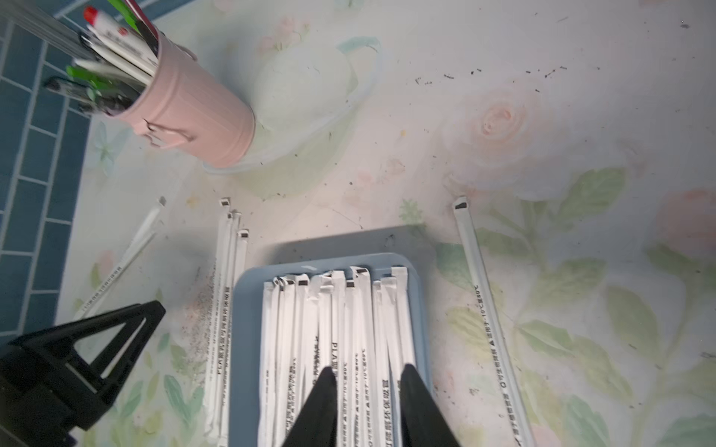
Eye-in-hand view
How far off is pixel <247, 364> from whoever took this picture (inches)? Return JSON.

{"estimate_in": 9.7}

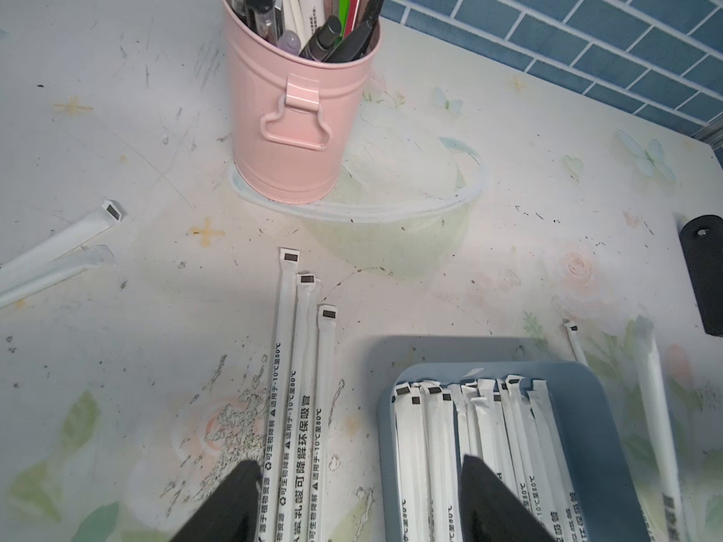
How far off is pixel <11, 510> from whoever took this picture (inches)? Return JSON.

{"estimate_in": 5.7}

